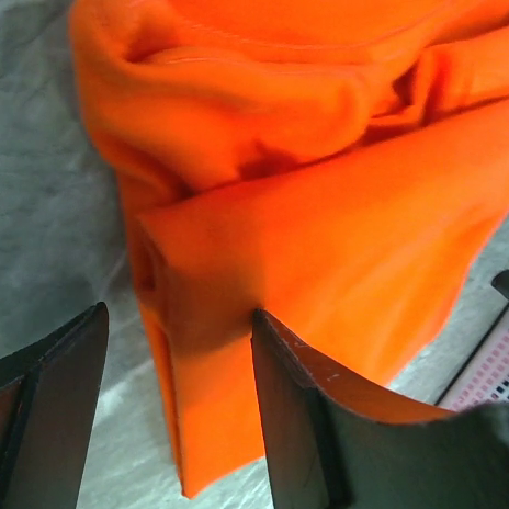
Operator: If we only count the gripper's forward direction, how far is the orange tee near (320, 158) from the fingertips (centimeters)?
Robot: The along-axis distance from the fingertips to the orange tee near (320, 158) works out to 4.4 centimeters.
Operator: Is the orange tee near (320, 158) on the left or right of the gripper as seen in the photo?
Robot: Measured against the claw, the orange tee near (320, 158) lies right.
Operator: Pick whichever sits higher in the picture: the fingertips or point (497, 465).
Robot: The fingertips are higher in the picture.
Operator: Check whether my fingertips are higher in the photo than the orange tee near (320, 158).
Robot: No.
